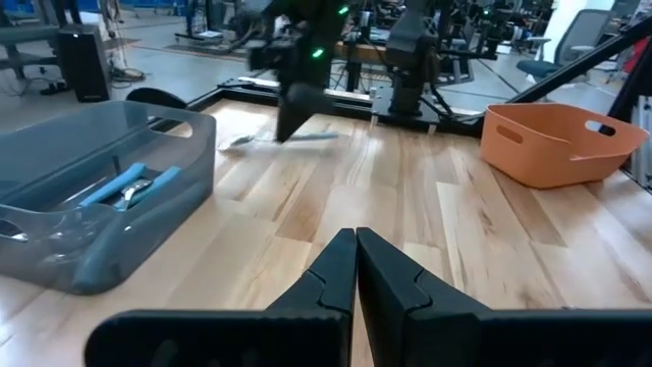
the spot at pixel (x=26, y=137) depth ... 30.0 centimeters
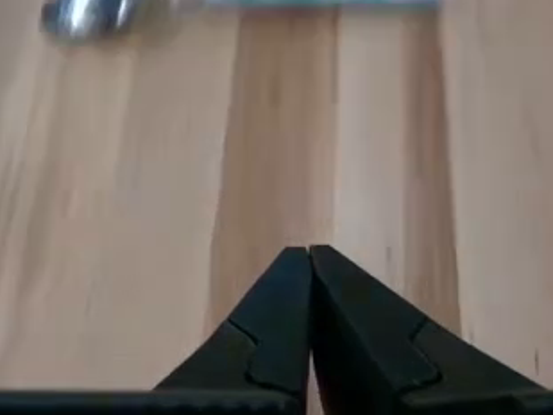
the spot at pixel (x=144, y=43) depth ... 24.8 centimeters
